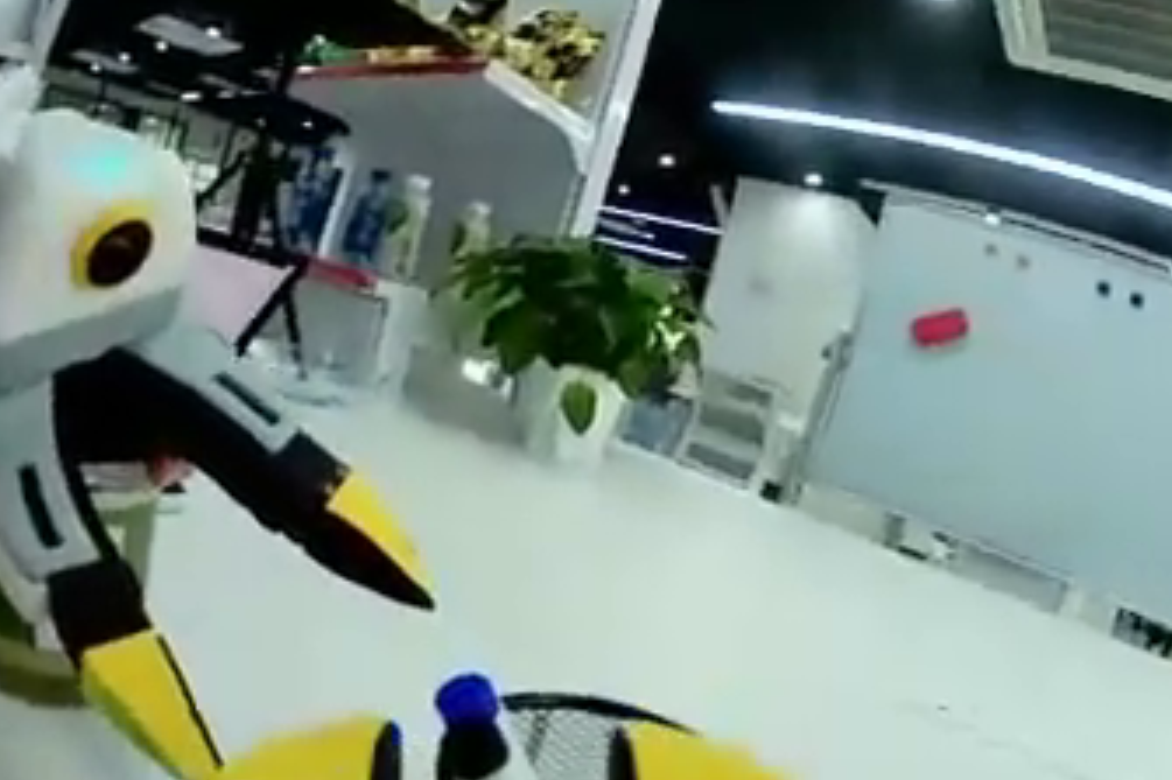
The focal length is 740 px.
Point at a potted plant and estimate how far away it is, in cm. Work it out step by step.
Location: (596, 330)
Opposite edges: (501, 369), (682, 287)
Span in pixels = √((682 − 501)² + (369 − 287)²) = 199 px
Physical span ≈ 27.1 cm
Distance = focal length × physical span ÷ span in pixels = 740 × 27.1 ÷ 199 = 100.8 cm
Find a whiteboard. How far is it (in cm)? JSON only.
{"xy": [1086, 435], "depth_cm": 101.7}
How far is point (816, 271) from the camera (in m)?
4.849
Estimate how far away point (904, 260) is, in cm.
126.6
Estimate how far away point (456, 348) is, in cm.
108.8
